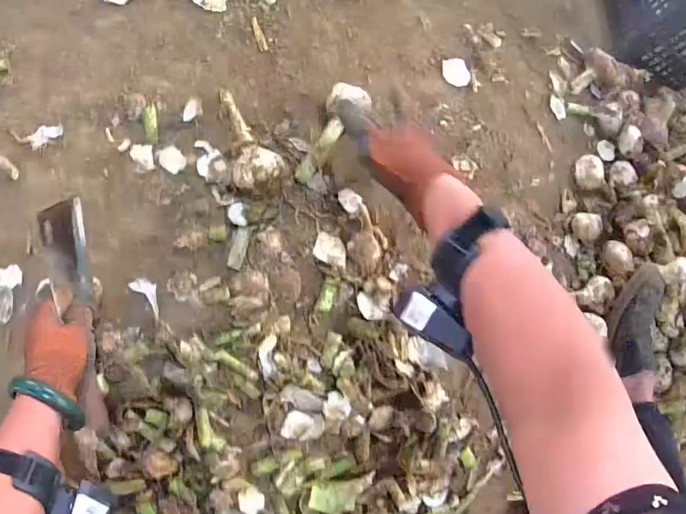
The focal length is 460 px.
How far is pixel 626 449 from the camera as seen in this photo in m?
0.224

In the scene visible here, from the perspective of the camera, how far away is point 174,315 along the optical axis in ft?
1.444

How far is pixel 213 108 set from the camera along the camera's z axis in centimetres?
47.5

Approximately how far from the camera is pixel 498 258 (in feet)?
0.964

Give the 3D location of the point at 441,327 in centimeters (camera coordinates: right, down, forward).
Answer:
(7.5, 5.0, 33.4)

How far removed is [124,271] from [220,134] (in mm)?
181

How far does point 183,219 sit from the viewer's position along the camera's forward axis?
45.4 cm

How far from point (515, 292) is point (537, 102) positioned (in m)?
0.407

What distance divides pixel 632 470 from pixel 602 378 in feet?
0.208

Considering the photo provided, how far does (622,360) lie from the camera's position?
497 mm

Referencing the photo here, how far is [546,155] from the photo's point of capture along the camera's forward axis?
57.1cm

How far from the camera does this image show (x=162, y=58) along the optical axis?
0.469 m

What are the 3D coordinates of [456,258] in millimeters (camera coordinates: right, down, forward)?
(83, 0, 325)

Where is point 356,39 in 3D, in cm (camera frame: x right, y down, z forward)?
(3.1, -26.6, 52.0)

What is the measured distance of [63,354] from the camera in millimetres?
319
